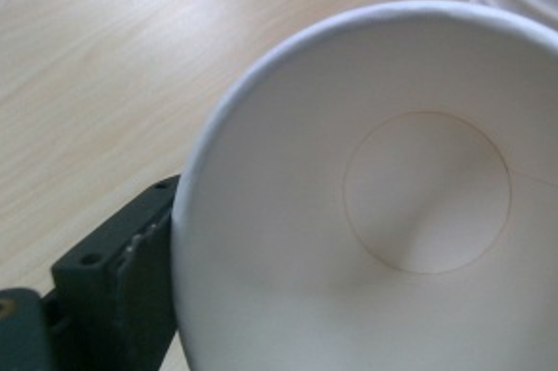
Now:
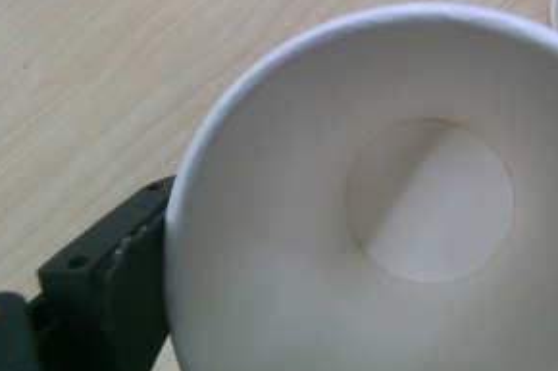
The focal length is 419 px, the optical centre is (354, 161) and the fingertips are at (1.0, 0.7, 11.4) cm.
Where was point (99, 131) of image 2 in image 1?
[105, 189]
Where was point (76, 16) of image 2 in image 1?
[99, 108]
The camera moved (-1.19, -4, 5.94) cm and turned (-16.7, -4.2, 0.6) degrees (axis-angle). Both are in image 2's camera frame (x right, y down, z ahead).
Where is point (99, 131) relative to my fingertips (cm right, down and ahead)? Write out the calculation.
Match in image 1: (105, 189)
Lens distortion: small
Corrected for the turn = (105, 189) rotated by (16.7, 4.2, -0.6) degrees = (140, 69)
Parallax in y = 69 − 131 = -62 px
Pixels from centre = 69 − 161 = -92 px
Depth = (focal length × move down − pixels from centre × move ahead) / parallax = (419 × (-4) − (-92) × 5.94) / (-62) = (-1676 − (-546.48)) / (-62) = -1129.52 / (-62) = 18.2 cm
Right of the camera = (x − centre x) × depth / focal length = (99 − 354) × 18.2 / 419 = -11.1 cm
Down from the camera = (y − centre y) × depth / focal length = (131 − 161) × 18.2 / 419 = -1.3 cm
From the fingertips = (right, down, depth) − fingertips = (-11.1, -1.3, 18.2) − (1.0, 0.7, 11.4) = (-12.1, -2.0, 6.8) cm
Between the fingers? no
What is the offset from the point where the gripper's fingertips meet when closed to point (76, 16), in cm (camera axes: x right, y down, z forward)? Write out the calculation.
Match in image 1: (99, 108)
Lens distortion: small
Corrected for the turn = (99, 108) rotated by (16.7, 4.2, -0.6) degrees = (120, -17)
Parallax in x = 120 − 76 = 44 px
Pixels from centre = 120 − 354 = -234 px
Depth = (focal length × move right − pixels from centre × move ahead) / parallax = (419 × (-1.19) − (-234) × 5.94) / 44 = (-498.61 − (-1389.96)) / 44 = 891.35 / 44 = 20.3 cm
Right of the camera ≈ -13.7 cm
Down from the camera ≈ -7.1 cm
From the fingertips = (right, down, depth) − fingertips = (-13.7, -7.1, 20.3) − (1.0, 0.7, 11.4) = (-14.7, -7.8, 8.9) cm
Between the fingers? no
